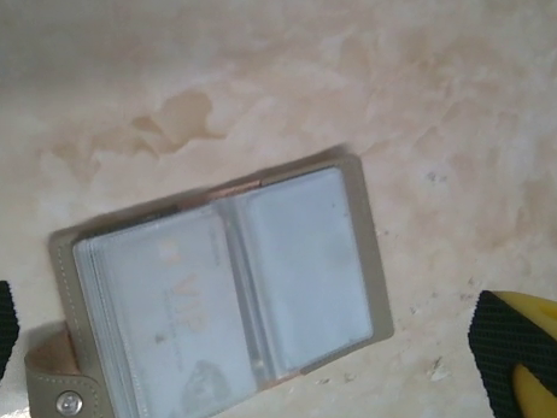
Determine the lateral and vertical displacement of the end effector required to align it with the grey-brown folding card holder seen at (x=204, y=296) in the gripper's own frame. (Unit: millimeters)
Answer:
left: 18, down: 90
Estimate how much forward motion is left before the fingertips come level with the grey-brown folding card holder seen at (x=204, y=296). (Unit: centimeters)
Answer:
9.5
